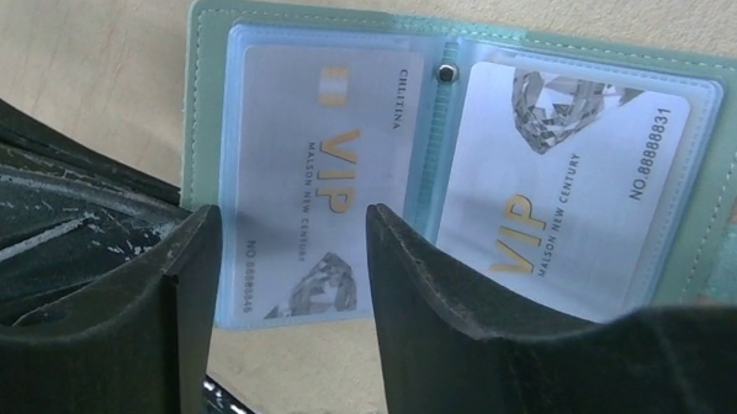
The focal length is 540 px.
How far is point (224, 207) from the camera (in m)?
0.147
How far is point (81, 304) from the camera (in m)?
0.080
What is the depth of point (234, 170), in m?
0.144
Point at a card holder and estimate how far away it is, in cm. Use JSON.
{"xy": [293, 83], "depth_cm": 13.9}
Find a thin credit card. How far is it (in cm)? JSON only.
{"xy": [319, 163], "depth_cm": 15.1}
